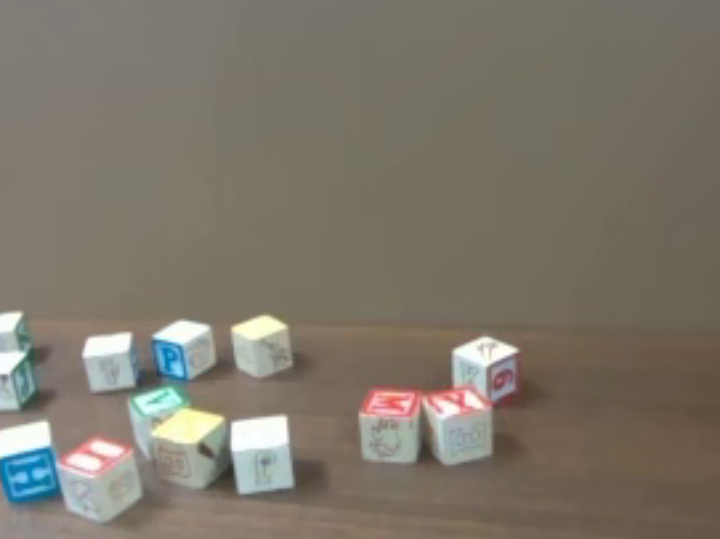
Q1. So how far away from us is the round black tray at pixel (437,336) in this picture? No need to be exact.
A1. Round black tray not found.

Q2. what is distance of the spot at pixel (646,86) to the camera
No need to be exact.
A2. ~556mm.

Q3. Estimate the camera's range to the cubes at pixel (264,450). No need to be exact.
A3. ~445mm.

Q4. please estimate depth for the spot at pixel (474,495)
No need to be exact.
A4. ~433mm.

